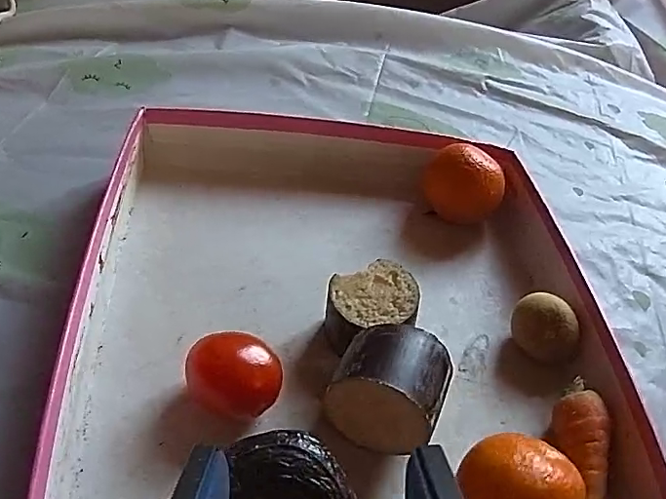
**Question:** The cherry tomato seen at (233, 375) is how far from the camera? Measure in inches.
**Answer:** 7.0 in.

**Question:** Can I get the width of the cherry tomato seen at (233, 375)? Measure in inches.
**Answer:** 1.2 in.

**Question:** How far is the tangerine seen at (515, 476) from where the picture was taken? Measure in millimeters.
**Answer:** 156 mm.

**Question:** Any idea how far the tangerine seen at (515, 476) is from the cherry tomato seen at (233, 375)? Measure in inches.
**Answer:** 3.4 in.

